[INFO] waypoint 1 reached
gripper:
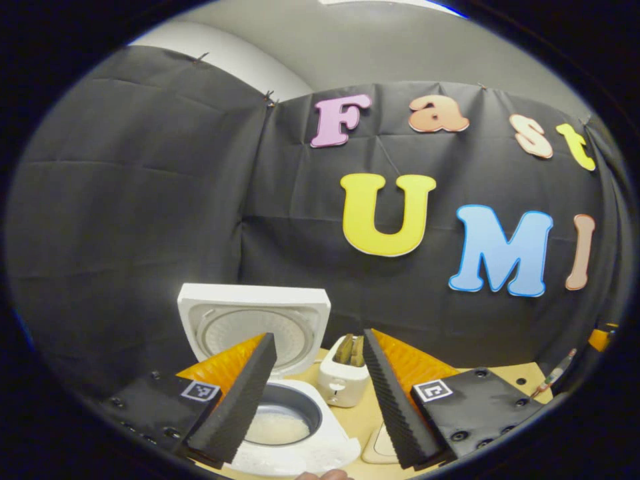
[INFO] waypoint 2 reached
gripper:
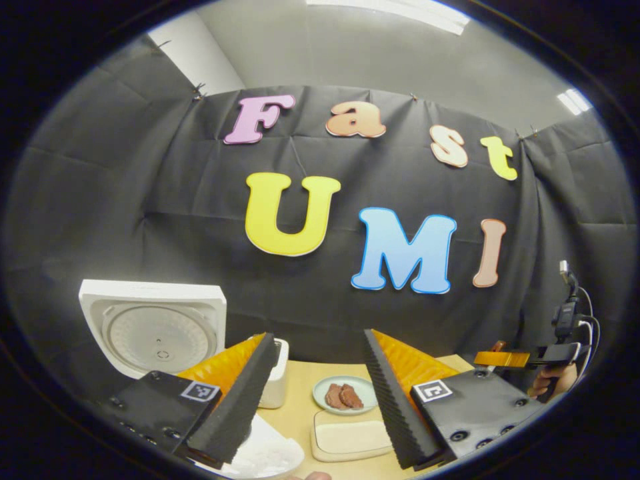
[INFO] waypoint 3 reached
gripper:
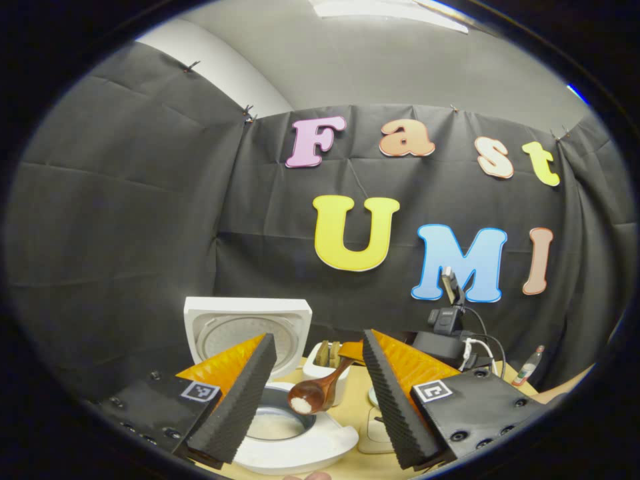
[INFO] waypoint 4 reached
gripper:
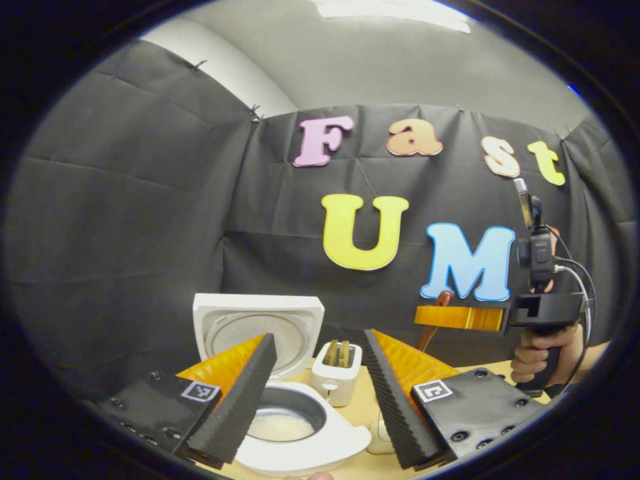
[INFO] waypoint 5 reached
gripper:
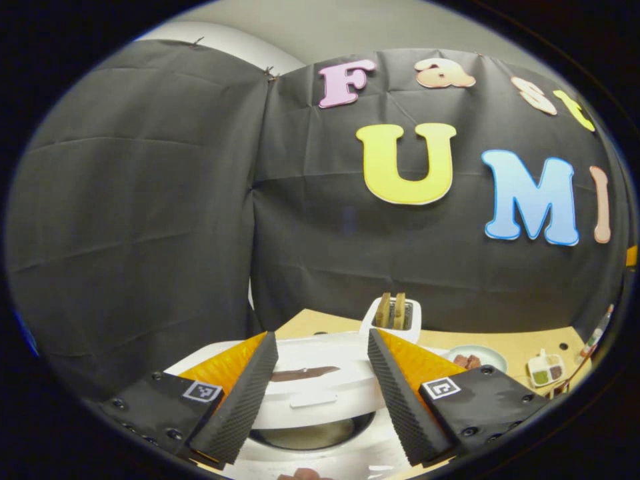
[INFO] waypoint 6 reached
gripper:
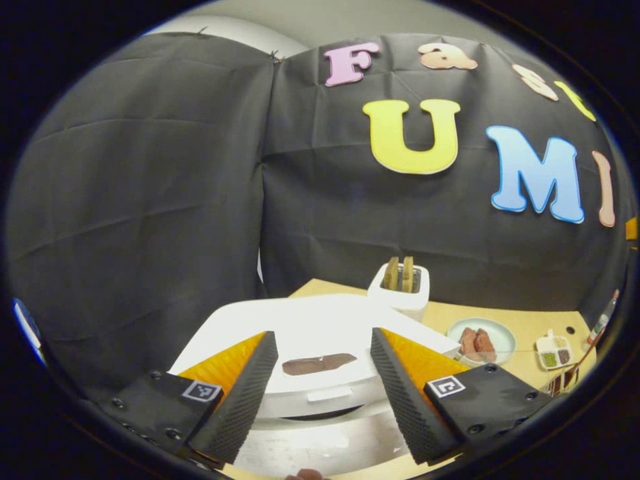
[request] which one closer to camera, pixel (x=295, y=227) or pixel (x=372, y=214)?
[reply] pixel (x=372, y=214)
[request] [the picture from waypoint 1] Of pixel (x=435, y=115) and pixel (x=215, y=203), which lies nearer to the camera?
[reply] pixel (x=435, y=115)
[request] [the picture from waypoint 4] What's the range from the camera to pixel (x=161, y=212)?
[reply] 695 mm
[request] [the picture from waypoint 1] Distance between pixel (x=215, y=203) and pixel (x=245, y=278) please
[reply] 456 mm
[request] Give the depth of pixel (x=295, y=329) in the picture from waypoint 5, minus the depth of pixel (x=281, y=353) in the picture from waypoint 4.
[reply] 288 mm
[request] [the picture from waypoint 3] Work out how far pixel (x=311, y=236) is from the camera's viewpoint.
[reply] 901 mm
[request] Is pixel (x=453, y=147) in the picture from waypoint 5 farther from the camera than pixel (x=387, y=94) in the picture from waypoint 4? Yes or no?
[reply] no
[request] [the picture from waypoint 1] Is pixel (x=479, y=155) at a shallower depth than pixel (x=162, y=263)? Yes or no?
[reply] yes
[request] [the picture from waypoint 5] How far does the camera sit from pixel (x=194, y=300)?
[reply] 734 mm
